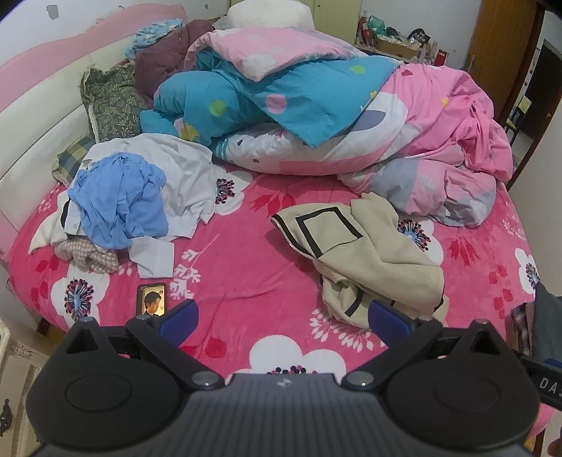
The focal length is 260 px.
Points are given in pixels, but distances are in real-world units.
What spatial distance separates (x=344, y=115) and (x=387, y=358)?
2.114ft

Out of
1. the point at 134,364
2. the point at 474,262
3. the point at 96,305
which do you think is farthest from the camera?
the point at 474,262

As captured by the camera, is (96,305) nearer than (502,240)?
Yes

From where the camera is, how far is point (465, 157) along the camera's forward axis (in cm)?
78.7

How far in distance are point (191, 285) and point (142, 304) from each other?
0.416ft

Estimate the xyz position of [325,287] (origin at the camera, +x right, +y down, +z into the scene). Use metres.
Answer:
(0.091, 0.086, 0.564)

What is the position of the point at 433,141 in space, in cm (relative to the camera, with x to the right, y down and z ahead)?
(48.2, -33.9, 70.0)

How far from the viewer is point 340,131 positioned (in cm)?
60.0

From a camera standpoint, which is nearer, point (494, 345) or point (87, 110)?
point (494, 345)

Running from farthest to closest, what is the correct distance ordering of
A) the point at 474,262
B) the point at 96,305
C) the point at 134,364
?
the point at 474,262 > the point at 96,305 > the point at 134,364

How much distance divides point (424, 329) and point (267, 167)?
0.70 metres

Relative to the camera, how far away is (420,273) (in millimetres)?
456

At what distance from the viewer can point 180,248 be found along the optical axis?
639 mm

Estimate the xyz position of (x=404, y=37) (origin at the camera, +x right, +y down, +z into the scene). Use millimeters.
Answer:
(944, -1636, 1404)

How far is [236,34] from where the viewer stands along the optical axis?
59.5 cm

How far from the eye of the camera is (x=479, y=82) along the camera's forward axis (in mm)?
1357

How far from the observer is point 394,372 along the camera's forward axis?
6.4 centimetres

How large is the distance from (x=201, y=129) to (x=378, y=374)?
78.3 centimetres

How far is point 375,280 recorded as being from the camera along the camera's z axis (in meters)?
0.50

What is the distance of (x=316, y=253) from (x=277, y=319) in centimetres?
16.5

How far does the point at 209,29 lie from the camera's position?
854 mm

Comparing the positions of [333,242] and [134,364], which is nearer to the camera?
[134,364]

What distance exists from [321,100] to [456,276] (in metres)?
0.60
